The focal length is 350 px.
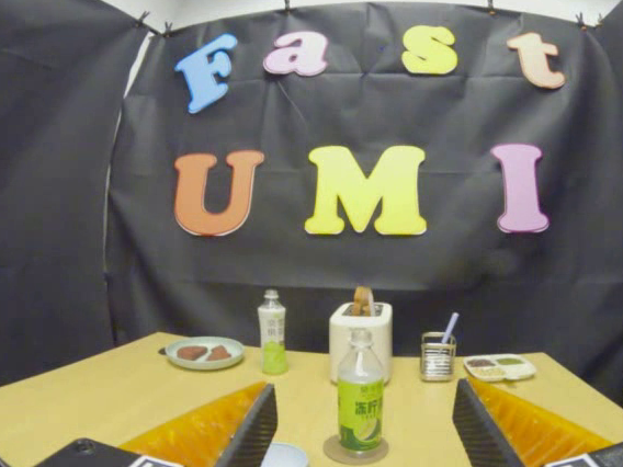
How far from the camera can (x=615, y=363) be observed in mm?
694

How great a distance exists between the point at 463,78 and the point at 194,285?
1.148 m

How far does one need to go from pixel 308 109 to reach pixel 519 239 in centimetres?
78.4

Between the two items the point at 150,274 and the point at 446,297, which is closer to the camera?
the point at 446,297

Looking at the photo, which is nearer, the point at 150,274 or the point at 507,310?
the point at 507,310

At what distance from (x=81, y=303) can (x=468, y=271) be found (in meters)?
1.262

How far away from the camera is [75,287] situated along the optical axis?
101.1cm

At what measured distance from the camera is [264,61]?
3.717 ft

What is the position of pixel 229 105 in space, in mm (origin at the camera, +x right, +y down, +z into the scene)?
(-299, -508, 1142)

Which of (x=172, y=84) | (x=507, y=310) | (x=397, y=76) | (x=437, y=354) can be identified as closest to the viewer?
(x=437, y=354)

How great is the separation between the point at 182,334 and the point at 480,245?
3.161 feet

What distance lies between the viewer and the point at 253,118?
111.1 centimetres

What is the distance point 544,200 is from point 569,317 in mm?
404

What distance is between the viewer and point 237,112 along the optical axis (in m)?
1.130

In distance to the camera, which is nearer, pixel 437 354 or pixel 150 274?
pixel 437 354

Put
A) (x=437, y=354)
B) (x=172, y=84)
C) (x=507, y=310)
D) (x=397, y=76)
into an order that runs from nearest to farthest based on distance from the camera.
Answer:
(x=437, y=354)
(x=507, y=310)
(x=397, y=76)
(x=172, y=84)

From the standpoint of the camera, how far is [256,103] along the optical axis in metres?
1.117

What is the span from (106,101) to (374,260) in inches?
48.46

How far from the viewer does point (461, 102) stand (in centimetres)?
96.4

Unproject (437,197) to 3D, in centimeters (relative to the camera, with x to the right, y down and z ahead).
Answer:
(34.9, -11.8, 94.5)

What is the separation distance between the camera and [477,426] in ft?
0.331

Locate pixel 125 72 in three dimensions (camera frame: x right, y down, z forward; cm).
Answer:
(-82.2, -77.3, 119.3)

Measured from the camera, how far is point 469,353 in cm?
86.7
